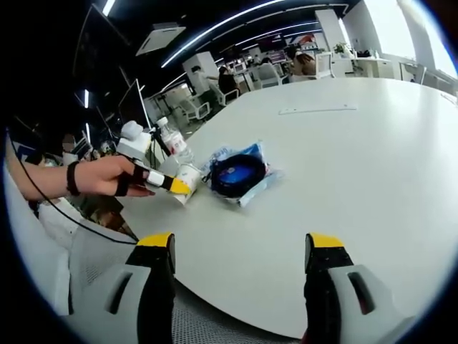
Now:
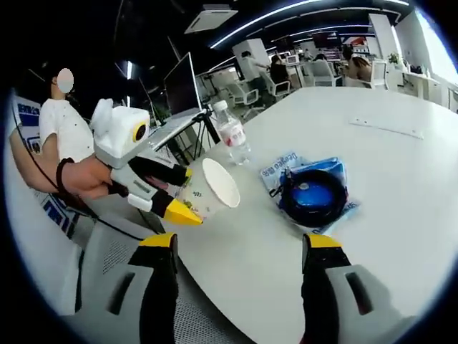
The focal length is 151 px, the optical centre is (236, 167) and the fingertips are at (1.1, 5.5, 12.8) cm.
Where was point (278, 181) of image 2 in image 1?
[209, 170]
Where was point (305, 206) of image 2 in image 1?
[231, 184]
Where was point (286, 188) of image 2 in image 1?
[214, 173]
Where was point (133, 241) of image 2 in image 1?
[116, 245]
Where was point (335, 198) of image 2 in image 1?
[255, 172]
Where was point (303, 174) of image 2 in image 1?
[228, 160]
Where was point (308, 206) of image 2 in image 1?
[233, 183]
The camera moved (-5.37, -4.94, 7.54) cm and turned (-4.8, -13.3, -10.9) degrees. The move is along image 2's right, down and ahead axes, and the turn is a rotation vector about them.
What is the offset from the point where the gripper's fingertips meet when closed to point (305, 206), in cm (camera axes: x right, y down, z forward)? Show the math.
Same point in image 1: (231, 184)
Lens distortion: too large to triangulate
Depth by eye: about 20.9 cm
Right of the camera: about 10.7 cm
Down from the camera: about 6.0 cm
From the fingertips = (right, down, depth) - fingertips = (10.7, 6.0, 20.9) - (1.1, 5.5, 12.8) = (9.6, 0.5, 8.1) cm
Between the fingers? no
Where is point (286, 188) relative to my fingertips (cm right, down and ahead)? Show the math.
Same point in image 1: (214, 173)
Lens distortion: too large to triangulate
Depth by eye: about 23.6 cm
Right of the camera: about 8.2 cm
Down from the camera: about 3.4 cm
From the fingertips = (right, down, depth) - fingertips = (8.2, 3.4, 23.6) - (1.1, 5.5, 12.8) = (7.1, -2.1, 10.8) cm
Between the fingers? no
